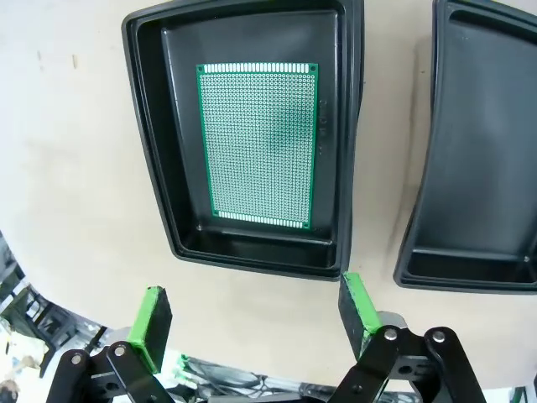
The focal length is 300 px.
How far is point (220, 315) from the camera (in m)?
0.324
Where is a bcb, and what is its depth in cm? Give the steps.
Position in the image: (261, 147)
Endpoints: (204, 143), (315, 146)
Span in the image = √((315 - 204)² + (146 - 143)²) = 111 px
Real span ≈ 7.8 cm
Depth = focal length · real span / span in the image = 300 · 7.8 / 111 = 21.1 cm
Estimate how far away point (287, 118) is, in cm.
18.8
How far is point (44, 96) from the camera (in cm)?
22.6
